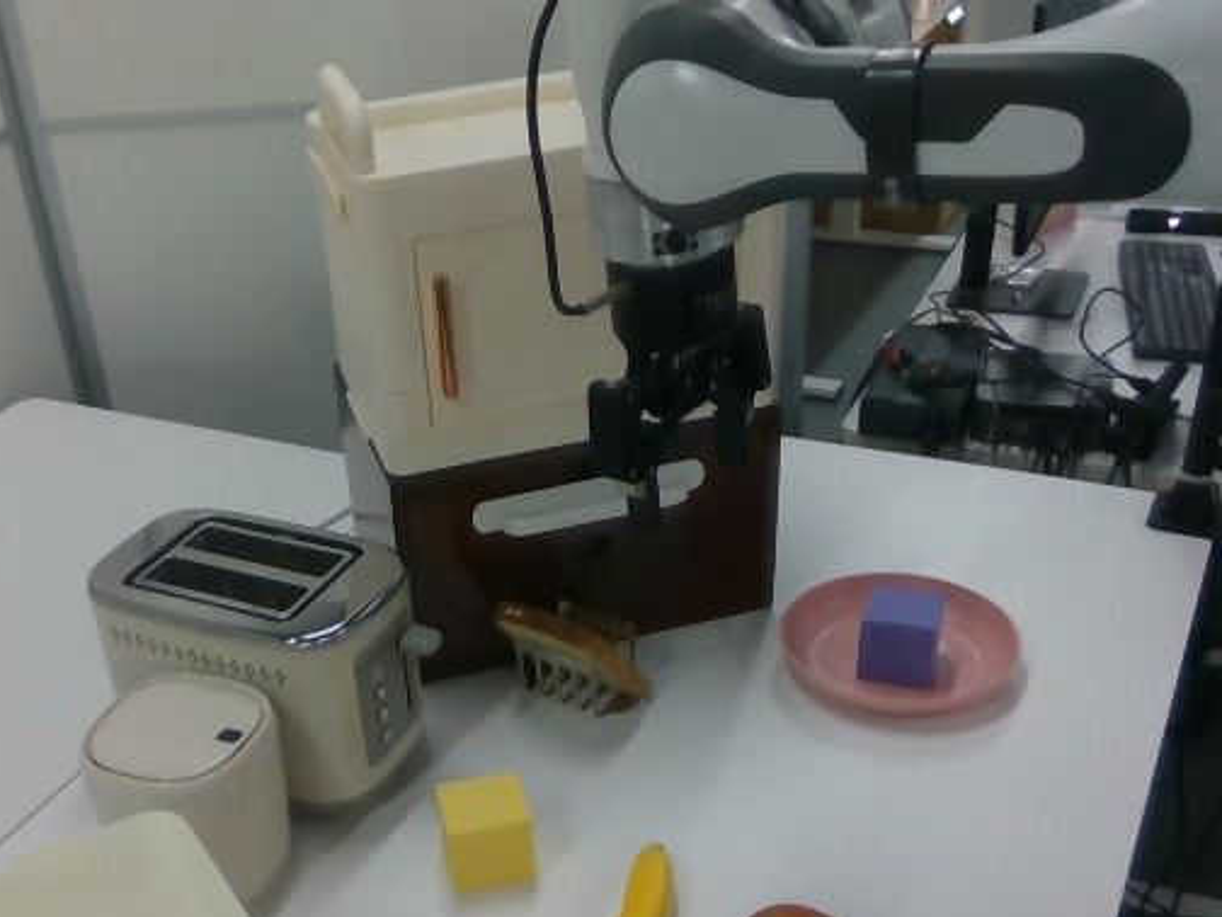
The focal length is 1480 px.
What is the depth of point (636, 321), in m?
0.860
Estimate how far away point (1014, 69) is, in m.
0.596
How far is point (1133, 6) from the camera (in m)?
0.598
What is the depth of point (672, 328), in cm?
85.2
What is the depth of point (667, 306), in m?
0.845
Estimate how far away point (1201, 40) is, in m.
0.576
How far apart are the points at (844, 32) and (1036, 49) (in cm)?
12.2
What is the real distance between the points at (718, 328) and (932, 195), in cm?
22.9
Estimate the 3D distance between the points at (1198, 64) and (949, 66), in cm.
9.3
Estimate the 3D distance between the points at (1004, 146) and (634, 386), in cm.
29.5
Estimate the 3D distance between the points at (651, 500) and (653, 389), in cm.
7.2
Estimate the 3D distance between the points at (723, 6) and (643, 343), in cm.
22.5
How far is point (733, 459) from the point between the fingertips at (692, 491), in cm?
4.3
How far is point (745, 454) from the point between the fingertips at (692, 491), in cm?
4.6
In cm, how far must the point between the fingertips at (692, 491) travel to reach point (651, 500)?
5.4
